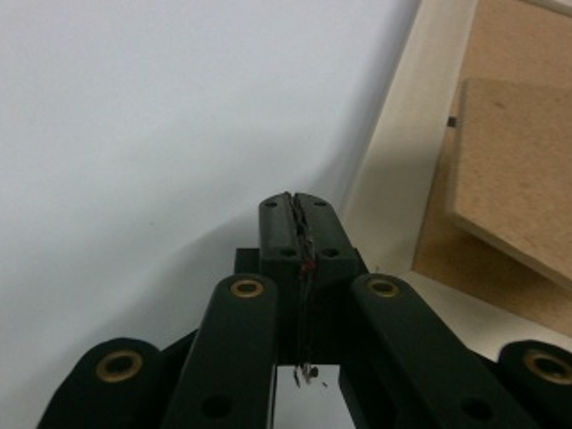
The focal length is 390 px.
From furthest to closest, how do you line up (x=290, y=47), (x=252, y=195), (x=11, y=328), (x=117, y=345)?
(x=290, y=47) → (x=252, y=195) → (x=11, y=328) → (x=117, y=345)

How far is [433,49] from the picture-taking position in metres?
0.183

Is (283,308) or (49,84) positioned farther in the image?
(49,84)

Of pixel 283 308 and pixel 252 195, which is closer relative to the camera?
pixel 283 308

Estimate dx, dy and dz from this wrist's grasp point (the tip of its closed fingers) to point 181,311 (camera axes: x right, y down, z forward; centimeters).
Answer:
(-3.3, 2.2, 0.3)

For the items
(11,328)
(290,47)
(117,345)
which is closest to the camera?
(117,345)

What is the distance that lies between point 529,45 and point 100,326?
0.681 feet

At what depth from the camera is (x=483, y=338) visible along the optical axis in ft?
0.355

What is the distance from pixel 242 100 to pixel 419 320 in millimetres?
119

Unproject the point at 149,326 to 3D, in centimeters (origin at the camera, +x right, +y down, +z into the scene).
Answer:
(-4.1, 3.4, 11.3)

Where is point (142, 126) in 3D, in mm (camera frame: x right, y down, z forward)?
(-55, -34, 145)

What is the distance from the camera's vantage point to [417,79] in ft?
0.569

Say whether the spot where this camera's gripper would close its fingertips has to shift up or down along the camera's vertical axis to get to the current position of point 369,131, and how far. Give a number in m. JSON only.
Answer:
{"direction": "up", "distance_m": 0.041}

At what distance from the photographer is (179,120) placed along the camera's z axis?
149mm

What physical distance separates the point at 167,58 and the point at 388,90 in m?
0.096

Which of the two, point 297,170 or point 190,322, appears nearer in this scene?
point 190,322

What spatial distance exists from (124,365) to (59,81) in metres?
0.136

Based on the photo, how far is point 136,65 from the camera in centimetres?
15.9

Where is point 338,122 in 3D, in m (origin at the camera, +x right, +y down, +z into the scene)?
(0.021, -0.038, 0.160)

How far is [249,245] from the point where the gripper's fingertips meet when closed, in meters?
0.021

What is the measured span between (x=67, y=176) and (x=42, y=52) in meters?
0.064

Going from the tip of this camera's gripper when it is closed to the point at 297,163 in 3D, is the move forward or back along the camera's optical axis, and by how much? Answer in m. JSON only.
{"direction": "forward", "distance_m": 0.034}

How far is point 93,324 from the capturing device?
111 mm

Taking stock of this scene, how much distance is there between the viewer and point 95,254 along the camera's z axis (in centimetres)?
12.0

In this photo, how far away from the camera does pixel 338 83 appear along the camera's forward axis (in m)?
0.171

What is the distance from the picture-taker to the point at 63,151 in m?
0.135
